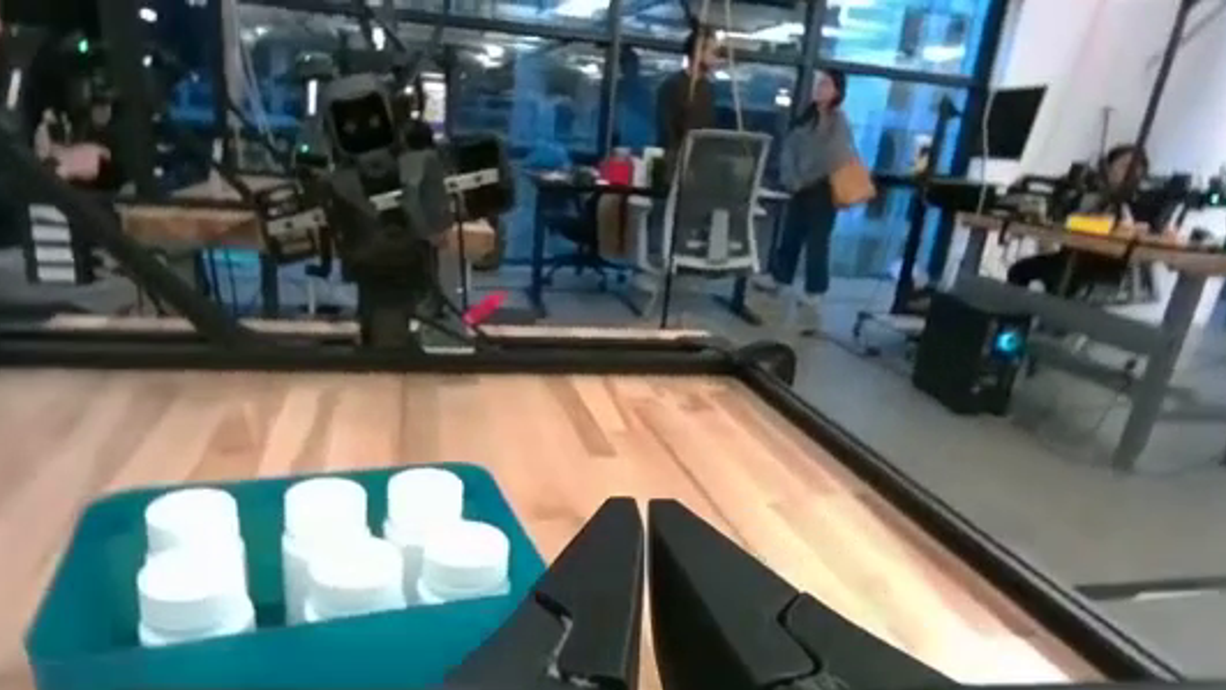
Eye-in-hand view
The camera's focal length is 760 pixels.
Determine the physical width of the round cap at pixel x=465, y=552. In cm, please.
about 3.5 centimetres

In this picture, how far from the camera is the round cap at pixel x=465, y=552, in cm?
about 31.3 centimetres

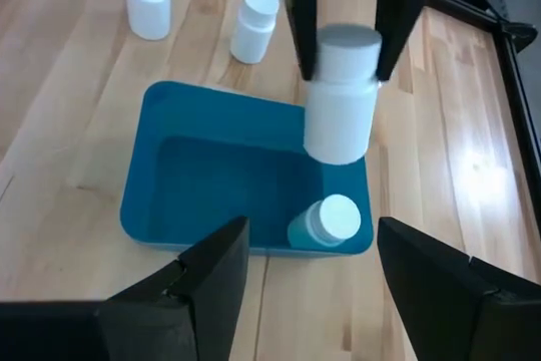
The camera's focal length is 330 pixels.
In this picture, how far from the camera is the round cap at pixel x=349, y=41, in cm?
about 15.6 centimetres

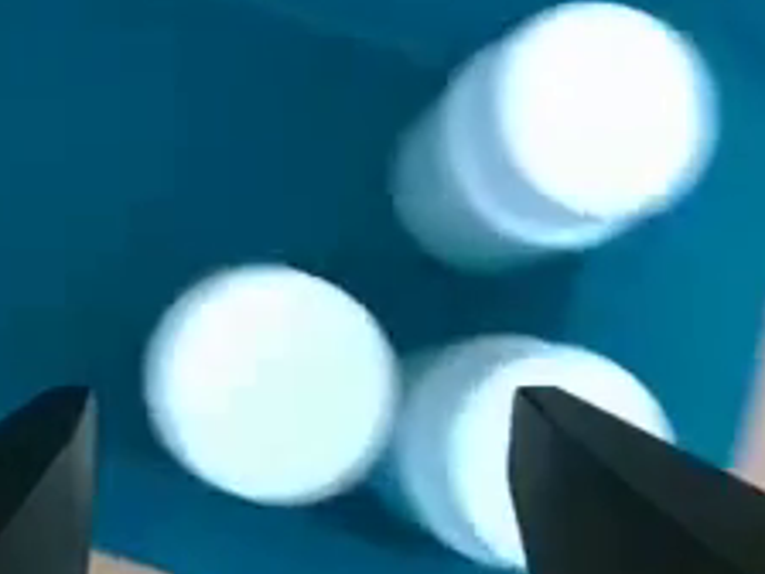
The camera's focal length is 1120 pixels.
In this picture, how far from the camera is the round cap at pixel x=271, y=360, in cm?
about 17.2 centimetres

